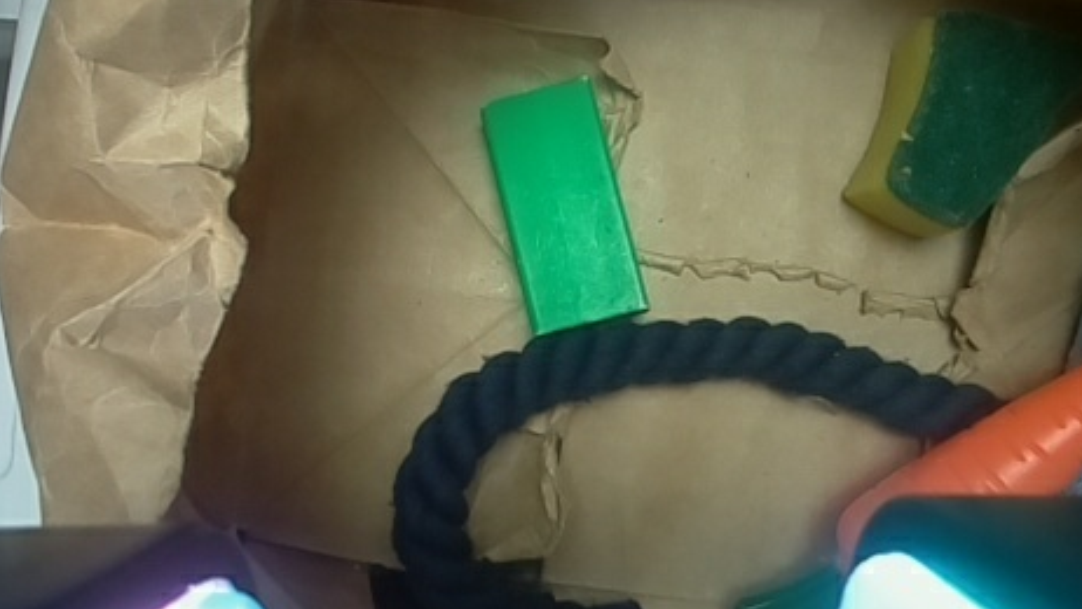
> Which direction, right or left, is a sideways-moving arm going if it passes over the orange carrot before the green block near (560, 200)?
left
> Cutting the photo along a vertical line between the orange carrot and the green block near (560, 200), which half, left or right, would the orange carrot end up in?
right
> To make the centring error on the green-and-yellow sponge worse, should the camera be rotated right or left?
left
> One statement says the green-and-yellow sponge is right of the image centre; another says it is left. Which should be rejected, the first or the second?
the second
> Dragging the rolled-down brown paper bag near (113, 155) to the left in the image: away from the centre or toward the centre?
away from the centre
